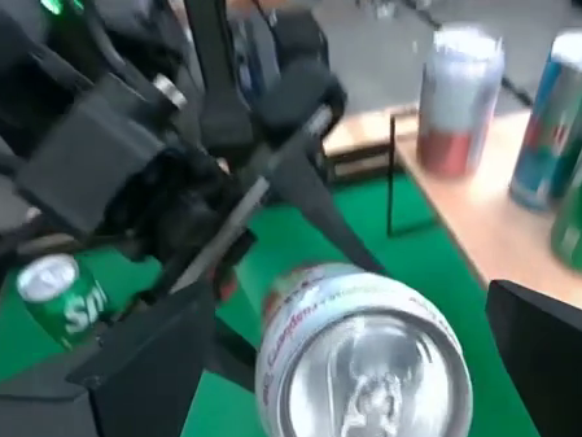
From the image, estimate how long the silver can at column 465, row 62 really is. Answer in a sentence. It's about 12.9 cm long.
Is the silver can at column 465, row 62's width under 10 cm? yes
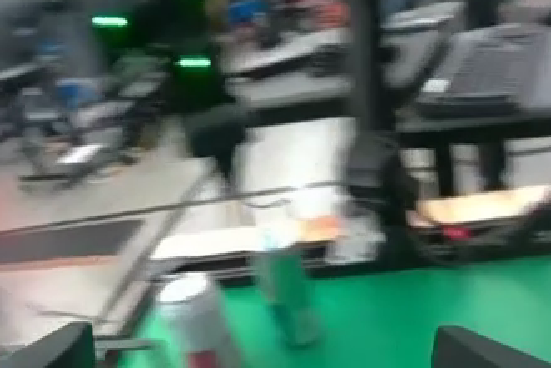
From the image, estimate how long the teal-marked can at column 283, row 283 really is. Answer in a sentence. It's about 14.0 cm long.
Is the teal-marked can at column 283, row 283's width under 3 cm? no
